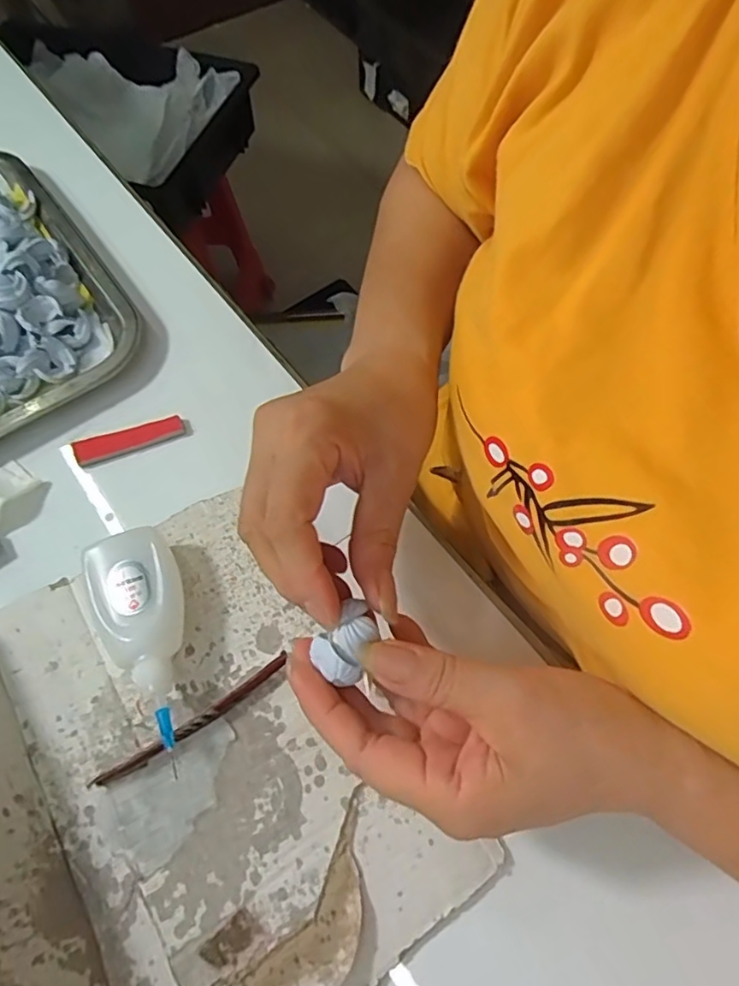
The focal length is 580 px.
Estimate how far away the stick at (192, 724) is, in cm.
27.4
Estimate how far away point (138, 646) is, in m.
0.267
